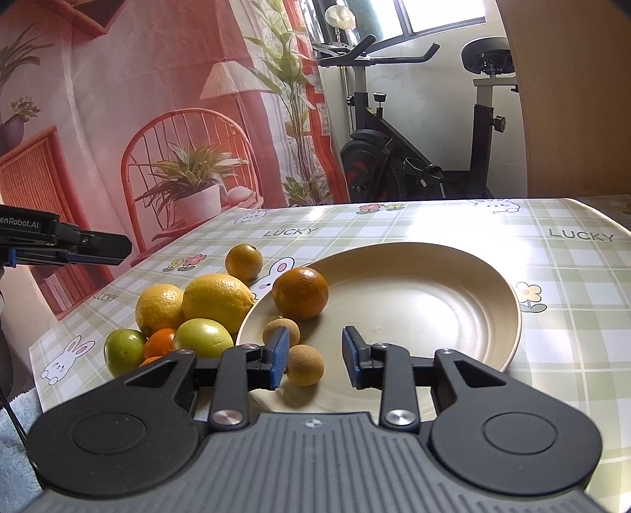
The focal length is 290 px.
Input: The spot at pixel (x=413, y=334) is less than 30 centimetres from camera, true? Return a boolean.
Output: true
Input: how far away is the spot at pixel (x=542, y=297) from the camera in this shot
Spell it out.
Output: eighteen centimetres
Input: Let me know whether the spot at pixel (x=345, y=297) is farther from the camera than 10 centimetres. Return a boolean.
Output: true
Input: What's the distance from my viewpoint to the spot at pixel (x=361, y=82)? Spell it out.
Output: one hundred eight centimetres
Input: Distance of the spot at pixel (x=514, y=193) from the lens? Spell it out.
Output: one hundred two centimetres
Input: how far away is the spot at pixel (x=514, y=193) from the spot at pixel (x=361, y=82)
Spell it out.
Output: eighty-one centimetres
